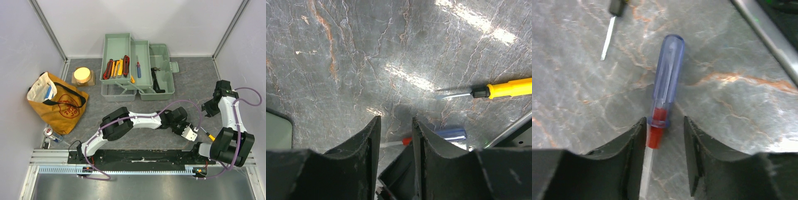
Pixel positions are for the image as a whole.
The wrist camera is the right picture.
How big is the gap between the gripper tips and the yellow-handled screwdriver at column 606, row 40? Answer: 11.7 centimeters.
